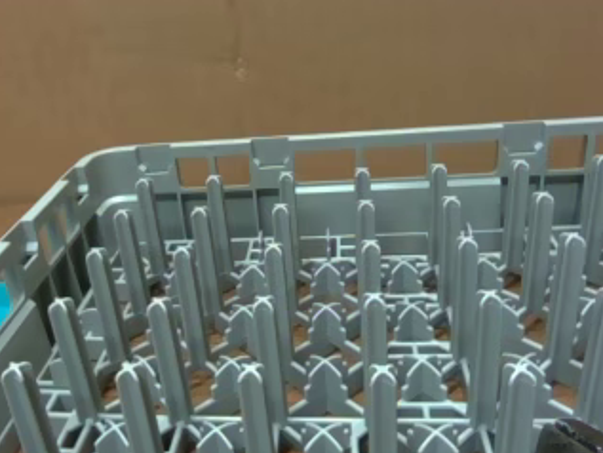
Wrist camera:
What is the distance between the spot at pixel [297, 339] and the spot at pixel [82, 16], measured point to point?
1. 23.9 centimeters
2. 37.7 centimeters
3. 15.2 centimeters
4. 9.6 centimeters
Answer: 2
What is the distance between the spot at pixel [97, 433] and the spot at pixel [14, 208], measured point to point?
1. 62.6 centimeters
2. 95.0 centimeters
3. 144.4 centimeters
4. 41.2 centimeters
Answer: 4
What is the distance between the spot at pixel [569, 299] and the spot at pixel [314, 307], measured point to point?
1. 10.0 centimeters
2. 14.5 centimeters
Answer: 2
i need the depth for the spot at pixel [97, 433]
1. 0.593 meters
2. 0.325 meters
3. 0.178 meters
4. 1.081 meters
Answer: 2
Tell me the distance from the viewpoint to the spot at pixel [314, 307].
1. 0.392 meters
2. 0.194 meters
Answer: 1
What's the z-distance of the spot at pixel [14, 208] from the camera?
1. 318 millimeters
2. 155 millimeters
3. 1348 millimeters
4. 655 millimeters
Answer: 4
